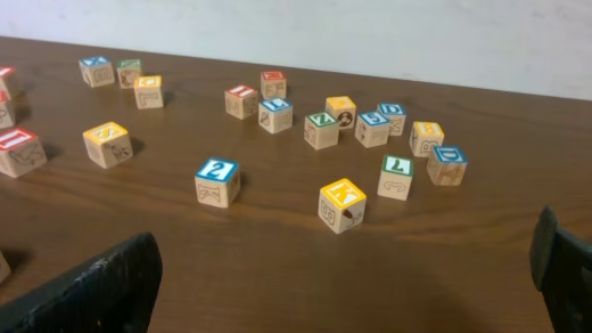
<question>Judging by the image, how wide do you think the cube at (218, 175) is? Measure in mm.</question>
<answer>The cube at (218, 175) has a width of 37 mm.</answer>
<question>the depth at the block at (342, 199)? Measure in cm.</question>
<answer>Relative to the camera, the block at (342, 199) sits at a depth of 31.5 cm.</answer>
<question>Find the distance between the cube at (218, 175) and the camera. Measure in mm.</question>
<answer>The cube at (218, 175) appears at a camera distance of 324 mm.</answer>
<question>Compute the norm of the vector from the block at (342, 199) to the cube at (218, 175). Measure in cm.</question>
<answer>The direct distance between the block at (342, 199) and the cube at (218, 175) works out to 11.1 cm.</answer>
